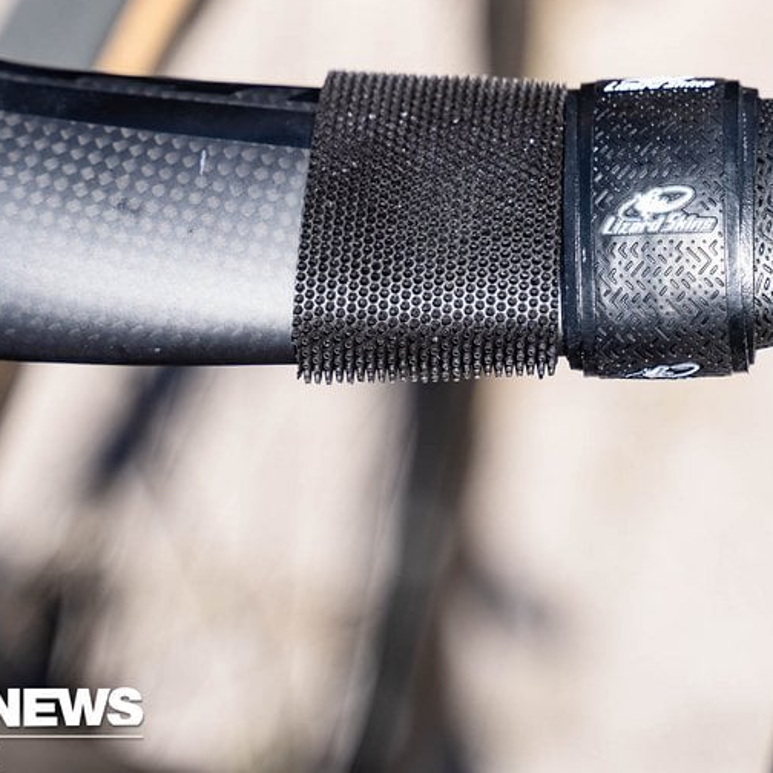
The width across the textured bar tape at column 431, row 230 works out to 3.7 centimetres.
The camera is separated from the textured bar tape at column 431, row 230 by 33.5 centimetres.
